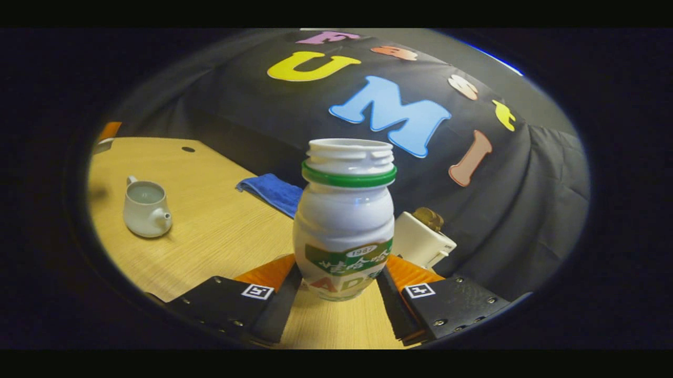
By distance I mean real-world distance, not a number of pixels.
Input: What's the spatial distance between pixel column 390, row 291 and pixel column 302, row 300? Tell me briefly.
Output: roughly 6.2 in
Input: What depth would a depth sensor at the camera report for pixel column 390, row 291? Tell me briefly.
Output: I'd say 3.3 in.
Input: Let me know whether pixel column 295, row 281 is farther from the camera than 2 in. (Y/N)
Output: Y
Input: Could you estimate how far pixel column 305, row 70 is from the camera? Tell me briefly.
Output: 15.9 in, roughly.
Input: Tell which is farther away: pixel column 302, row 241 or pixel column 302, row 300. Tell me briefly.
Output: I think pixel column 302, row 300.
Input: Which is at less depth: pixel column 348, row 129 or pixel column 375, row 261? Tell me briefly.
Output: Pixel column 375, row 261, it seems.
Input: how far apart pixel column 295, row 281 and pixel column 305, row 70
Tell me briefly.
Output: They're about 24.2 in apart.
